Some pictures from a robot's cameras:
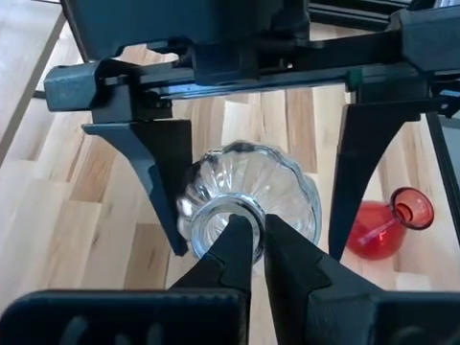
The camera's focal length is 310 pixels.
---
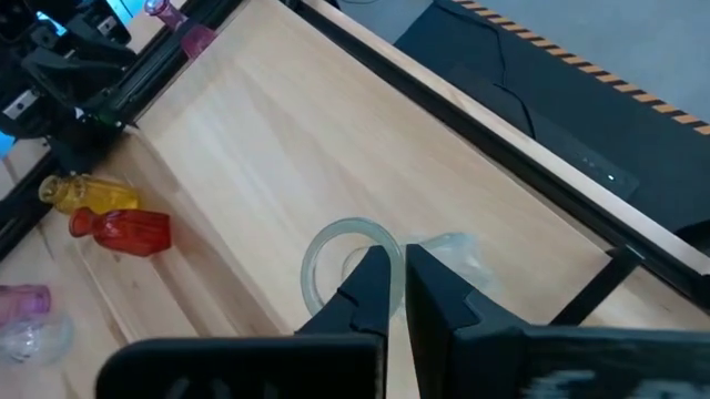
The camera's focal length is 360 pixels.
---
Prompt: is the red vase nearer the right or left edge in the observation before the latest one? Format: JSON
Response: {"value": "right"}

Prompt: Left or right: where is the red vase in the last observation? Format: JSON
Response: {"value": "left"}

